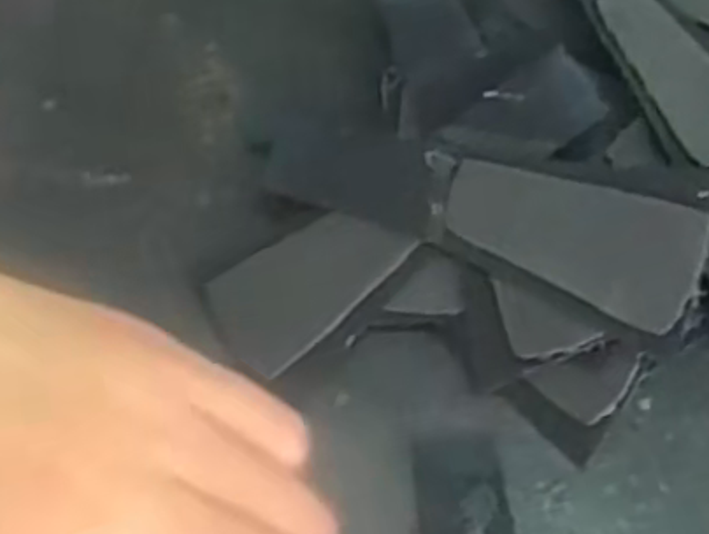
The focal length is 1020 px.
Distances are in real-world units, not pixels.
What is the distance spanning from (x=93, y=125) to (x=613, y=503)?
15.7 centimetres

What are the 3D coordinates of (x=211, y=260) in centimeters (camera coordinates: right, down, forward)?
(-3.5, -0.1, 24.6)

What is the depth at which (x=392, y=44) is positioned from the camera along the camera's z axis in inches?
10.00

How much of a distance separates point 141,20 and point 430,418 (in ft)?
0.425

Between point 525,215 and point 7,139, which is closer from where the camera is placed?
point 525,215

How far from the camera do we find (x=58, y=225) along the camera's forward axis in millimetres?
249

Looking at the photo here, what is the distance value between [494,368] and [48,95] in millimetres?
132

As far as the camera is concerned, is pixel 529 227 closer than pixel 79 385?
No

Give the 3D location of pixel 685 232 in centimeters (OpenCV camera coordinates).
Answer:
(7.2, -0.7, 22.3)

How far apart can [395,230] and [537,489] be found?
67 millimetres

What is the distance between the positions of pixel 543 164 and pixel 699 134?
0.125 ft

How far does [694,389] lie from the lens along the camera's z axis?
241 millimetres

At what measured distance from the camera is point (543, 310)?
0.750 feet

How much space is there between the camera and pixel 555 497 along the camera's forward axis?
0.230m

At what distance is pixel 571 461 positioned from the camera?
23.3cm

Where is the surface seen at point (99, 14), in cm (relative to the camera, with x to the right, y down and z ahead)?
(-6.7, -6.6, 27.1)

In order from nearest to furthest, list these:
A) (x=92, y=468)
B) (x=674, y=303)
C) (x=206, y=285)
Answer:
1. (x=92, y=468)
2. (x=674, y=303)
3. (x=206, y=285)

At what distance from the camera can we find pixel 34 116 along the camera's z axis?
260 millimetres

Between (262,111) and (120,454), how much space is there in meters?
0.111

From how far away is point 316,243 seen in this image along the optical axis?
239mm

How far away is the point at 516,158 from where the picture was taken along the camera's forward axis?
0.235 m

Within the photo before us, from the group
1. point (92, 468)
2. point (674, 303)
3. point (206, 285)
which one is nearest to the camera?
point (92, 468)

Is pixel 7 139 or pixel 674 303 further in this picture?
pixel 7 139
